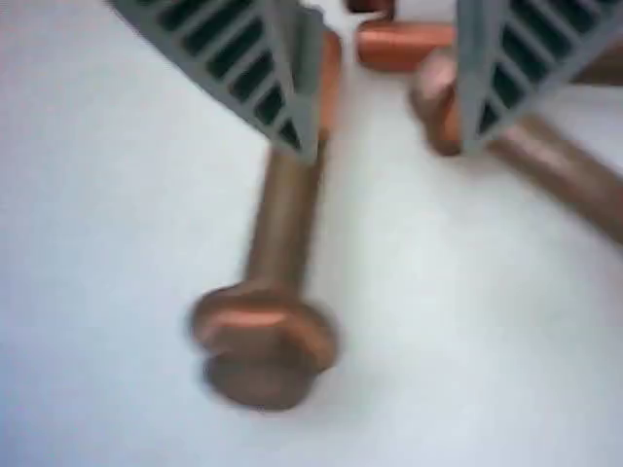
what's the real distance pixel (492, 311) to pixel (15, 117)
Report lengths in m. Reply in plain English.
=> Estimated: 0.193 metres.
Is pixel (370, 377) out past 0.4 metres from the camera?
=> no
the depth at pixel (432, 320)? Report lengths in m. Reply in plain English.
=> I'd estimate 0.196 metres.
Pixel (492, 311) is how far from the camera? Report lengths in m. Reply in plain English.
=> Close to 0.193 metres.
Give me the range from the camera to pixel (452, 325). Report lengths in m. Reply in plain English.
=> The depth is 0.195 metres.
Compared with pixel (15, 117), is pixel (67, 281) closer to the camera?
=> no
How far apart, point to point, are pixel (452, 325) and pixel (432, 320)? Report lengths in m. Reply in plain English.
=> About 0.009 metres, straight-line.
